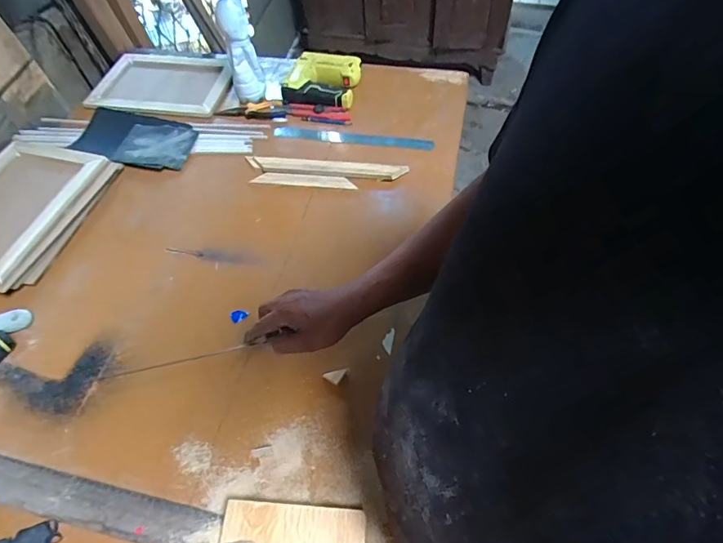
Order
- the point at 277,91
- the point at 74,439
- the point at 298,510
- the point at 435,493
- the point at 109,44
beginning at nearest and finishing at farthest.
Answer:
the point at 435,493 < the point at 298,510 < the point at 74,439 < the point at 277,91 < the point at 109,44

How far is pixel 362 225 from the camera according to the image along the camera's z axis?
0.82m

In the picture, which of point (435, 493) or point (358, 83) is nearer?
point (435, 493)

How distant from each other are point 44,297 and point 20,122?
47.6cm

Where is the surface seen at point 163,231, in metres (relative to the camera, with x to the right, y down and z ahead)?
(-0.341, -0.069, 0.780)

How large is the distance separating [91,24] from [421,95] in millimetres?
847

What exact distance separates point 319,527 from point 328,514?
0.02 metres

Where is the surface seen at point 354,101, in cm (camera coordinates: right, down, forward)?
(-1.6, -35.7, 96.3)

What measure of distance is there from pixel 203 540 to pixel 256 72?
2.779 feet

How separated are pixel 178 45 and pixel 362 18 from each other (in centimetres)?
83.5

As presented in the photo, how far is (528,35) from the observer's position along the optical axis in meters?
2.48

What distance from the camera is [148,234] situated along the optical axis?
773 mm

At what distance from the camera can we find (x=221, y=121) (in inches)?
37.75

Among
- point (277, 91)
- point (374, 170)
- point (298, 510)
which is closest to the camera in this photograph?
point (298, 510)

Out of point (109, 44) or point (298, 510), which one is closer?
point (298, 510)

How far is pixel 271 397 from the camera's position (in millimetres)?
619

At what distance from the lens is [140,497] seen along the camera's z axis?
0.53 m

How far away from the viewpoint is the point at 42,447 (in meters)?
0.57

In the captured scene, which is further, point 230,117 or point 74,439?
point 230,117

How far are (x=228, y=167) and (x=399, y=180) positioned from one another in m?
0.33

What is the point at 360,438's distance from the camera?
57.7 cm

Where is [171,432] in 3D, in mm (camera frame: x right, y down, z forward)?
(-247, 209, 587)

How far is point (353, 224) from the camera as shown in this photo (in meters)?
0.82
